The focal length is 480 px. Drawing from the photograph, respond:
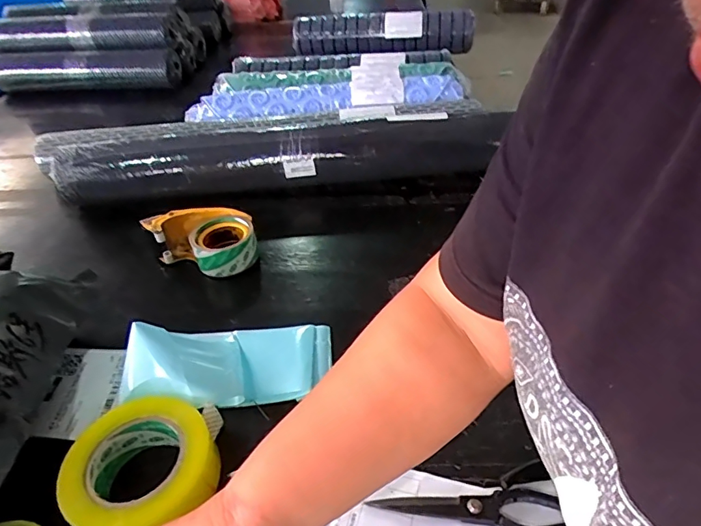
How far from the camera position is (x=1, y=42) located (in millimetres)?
1307

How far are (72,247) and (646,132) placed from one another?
76.4 centimetres

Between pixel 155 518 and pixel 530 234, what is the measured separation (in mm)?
352

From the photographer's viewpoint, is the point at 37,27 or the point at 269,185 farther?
the point at 37,27

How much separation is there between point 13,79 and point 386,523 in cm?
144.3

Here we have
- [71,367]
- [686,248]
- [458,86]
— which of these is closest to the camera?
[686,248]

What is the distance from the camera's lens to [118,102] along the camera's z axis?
1273 mm

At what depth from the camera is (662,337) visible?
0.192m

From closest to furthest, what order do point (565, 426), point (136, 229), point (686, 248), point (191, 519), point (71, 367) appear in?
point (686, 248) → point (565, 426) → point (191, 519) → point (71, 367) → point (136, 229)

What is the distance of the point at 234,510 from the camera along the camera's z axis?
0.306 m

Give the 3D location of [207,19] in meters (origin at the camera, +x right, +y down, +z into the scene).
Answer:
(-0.460, -0.785, 1.560)

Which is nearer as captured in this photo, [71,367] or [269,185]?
[71,367]

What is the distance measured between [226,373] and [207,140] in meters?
0.447

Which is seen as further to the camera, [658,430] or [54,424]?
[54,424]

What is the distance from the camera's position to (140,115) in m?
1.239

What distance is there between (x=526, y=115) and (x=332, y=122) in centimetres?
63.2

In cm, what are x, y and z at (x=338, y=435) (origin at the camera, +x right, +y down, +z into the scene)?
(-0.8, 11.3, 31.7)

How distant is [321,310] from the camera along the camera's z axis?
2.011 ft

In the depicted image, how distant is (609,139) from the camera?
8.22 inches

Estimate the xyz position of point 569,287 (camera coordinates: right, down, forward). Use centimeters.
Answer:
(10.6, 1.2, 23.4)

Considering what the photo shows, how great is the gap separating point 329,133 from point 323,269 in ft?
0.888

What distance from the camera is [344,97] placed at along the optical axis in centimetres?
92.8

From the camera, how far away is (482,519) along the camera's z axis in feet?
1.302
